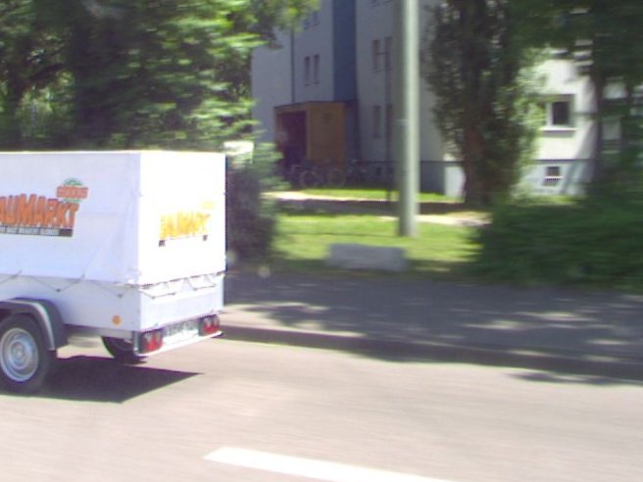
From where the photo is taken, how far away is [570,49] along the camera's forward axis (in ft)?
37.9

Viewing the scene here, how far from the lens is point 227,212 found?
22.9ft

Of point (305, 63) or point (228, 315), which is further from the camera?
point (305, 63)

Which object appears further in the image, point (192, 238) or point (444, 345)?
point (444, 345)

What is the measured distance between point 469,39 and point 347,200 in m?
8.12

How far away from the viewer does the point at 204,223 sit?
6.67m

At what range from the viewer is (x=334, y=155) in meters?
41.0

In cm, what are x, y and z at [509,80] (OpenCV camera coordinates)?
(529, -443, 2818)

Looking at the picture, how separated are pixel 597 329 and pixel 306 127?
35.8m

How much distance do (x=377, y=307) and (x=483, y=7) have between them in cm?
1829

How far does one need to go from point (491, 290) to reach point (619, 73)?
2.85 meters

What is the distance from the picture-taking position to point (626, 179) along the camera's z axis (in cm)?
1194

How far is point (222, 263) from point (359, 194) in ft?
91.0

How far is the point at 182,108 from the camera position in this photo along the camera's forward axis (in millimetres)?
15453

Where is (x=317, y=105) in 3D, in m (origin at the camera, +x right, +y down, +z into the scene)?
(-0.25, -5.49, 40.46)

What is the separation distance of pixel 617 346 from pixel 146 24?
897 centimetres

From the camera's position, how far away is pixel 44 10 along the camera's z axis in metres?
13.9

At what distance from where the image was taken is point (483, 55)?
89.1 feet

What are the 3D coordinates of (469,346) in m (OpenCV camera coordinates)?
(1.21, 0.84, 8.38)

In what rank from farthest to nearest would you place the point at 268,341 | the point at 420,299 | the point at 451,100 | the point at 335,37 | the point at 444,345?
the point at 335,37 → the point at 451,100 → the point at 420,299 → the point at 268,341 → the point at 444,345

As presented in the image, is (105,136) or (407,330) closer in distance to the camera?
(407,330)

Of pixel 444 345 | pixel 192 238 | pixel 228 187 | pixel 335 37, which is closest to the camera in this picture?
pixel 192 238

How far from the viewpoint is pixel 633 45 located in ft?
36.6
